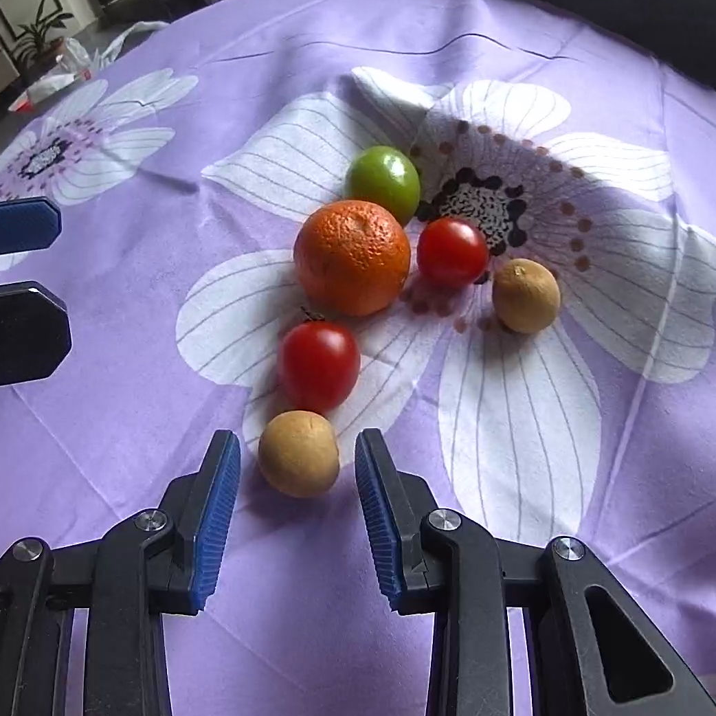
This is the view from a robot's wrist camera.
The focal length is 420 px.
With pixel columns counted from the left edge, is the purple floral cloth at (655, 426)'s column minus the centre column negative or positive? positive
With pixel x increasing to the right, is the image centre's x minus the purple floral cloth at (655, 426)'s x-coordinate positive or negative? negative
